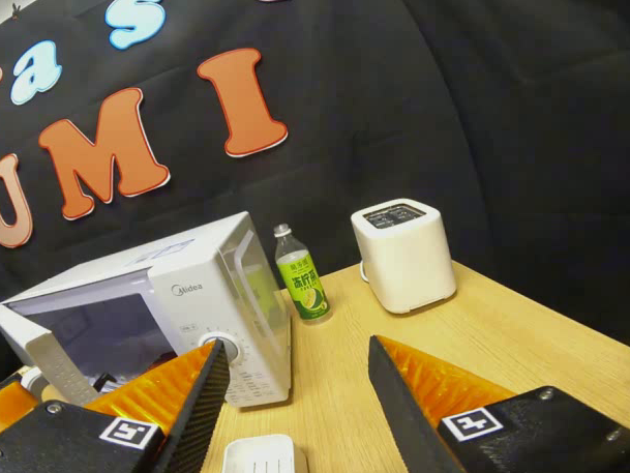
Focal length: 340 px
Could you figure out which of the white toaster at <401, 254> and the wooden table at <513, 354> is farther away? The more distant is the white toaster.
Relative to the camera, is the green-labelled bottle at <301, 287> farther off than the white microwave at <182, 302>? Yes
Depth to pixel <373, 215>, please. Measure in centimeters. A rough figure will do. 59cm or so.
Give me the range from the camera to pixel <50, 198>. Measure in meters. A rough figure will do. That's 0.75m.
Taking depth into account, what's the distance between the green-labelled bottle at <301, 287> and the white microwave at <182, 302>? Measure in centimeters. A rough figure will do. 28cm or so.
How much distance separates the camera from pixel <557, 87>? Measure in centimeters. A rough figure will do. About 50cm.
